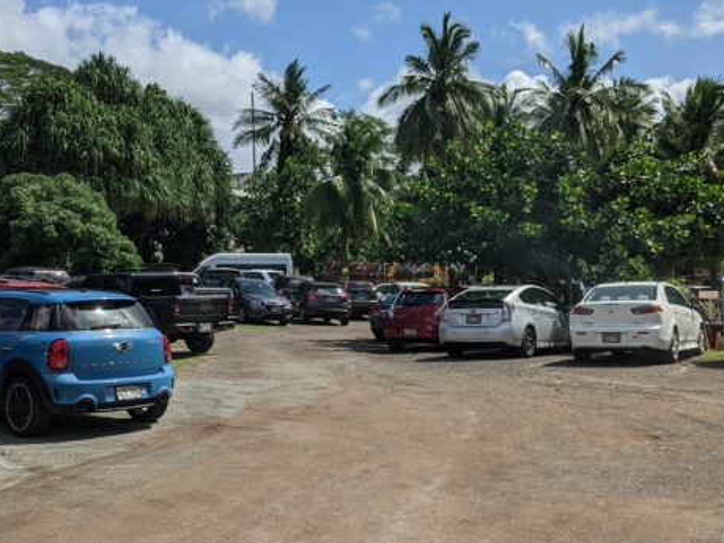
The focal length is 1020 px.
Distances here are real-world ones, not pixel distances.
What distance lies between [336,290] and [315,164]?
1938 cm

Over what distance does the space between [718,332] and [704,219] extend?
245 inches

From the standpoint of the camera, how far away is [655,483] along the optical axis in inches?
336

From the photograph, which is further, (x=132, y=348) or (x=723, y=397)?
(x=723, y=397)

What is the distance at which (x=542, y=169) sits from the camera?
27.5 metres

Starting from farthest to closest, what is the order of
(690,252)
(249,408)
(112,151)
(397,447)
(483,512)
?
1. (112,151)
2. (690,252)
3. (249,408)
4. (397,447)
5. (483,512)

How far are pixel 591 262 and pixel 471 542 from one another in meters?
21.1

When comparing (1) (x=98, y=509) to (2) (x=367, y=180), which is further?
(2) (x=367, y=180)

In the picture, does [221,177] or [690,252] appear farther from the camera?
[221,177]

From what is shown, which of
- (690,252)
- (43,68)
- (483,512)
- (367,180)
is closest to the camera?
(483,512)

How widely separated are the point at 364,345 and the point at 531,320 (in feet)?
18.7

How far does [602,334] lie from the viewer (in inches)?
766

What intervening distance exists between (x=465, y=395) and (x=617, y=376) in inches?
143

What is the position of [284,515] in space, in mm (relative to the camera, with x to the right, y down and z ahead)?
(-570, 1782, 7437)

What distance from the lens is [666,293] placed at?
20.2 m

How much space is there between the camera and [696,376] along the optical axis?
1697 cm

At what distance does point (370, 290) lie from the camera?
3826 centimetres

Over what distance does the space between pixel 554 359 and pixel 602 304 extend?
1837 millimetres

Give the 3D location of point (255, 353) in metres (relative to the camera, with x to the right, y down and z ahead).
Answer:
(-2.40, 1.85, 22.96)

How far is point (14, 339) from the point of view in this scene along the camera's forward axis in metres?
11.1

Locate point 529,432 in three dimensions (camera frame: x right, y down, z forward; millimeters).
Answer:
(1853, 1780, 11410)

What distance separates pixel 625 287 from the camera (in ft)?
65.7

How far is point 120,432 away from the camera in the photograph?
1164 centimetres
